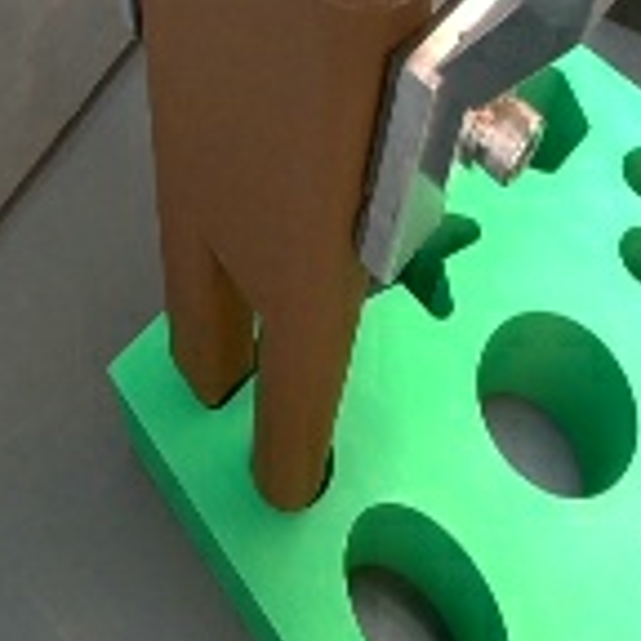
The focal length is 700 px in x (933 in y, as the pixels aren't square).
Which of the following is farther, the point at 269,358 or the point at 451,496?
the point at 451,496

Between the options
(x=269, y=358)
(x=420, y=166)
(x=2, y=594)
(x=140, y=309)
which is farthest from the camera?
(x=140, y=309)

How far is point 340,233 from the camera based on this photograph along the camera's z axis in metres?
0.141

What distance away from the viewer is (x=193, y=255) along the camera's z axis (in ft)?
0.635

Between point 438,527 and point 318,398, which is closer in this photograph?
point 318,398

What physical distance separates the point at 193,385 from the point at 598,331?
5.69 inches

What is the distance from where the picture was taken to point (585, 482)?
0.290m

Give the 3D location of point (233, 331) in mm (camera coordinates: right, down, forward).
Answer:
(-28, 3, 224)

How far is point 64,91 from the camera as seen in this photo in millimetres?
342

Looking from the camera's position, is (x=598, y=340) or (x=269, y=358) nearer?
(x=269, y=358)

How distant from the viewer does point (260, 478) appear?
223 millimetres

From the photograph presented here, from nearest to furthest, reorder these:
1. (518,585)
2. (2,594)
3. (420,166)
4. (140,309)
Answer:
(420,166) < (518,585) < (2,594) < (140,309)

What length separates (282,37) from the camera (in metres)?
0.117

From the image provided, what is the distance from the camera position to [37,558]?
0.267 m

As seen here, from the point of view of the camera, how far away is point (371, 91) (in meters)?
0.116

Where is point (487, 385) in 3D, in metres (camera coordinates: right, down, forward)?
(0.066, 0.019, 0.296)

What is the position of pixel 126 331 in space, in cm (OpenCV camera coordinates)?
(-8.7, 0.4, 30.9)

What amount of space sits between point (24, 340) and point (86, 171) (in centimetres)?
7.7

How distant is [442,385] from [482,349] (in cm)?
1.9

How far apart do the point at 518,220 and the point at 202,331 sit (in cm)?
13.5

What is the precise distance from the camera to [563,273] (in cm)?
27.3

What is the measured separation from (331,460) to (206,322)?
0.062m

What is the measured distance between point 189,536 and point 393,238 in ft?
0.563
